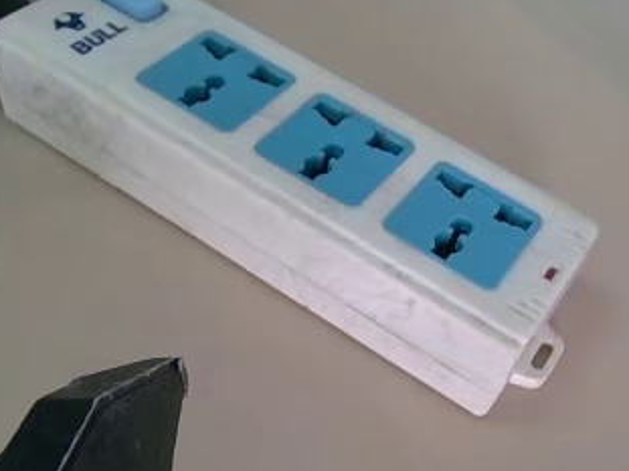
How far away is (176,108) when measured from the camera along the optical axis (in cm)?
23.7

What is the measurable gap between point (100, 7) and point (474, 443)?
0.581 ft

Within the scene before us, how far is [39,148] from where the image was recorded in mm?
271

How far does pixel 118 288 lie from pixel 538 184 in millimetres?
153

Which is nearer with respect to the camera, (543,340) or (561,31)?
(543,340)

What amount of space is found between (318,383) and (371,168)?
64 millimetres

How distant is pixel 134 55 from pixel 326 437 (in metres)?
0.13

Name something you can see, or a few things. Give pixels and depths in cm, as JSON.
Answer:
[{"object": "power strip", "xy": [298, 152], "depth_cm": 23.3}]

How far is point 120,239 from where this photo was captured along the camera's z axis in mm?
250

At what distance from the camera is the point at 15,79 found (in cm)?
25.2

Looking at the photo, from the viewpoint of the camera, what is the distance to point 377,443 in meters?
0.21

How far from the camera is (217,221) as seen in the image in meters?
0.24

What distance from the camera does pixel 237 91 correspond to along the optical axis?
247 millimetres

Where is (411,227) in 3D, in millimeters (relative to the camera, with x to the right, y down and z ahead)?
(27, -2, 220)

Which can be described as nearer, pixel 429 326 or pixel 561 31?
pixel 429 326

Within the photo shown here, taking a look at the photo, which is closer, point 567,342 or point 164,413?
point 164,413

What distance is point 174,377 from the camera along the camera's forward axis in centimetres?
10.4

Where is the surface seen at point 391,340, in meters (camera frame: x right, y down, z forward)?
(0.022, 0.030, 0.224)
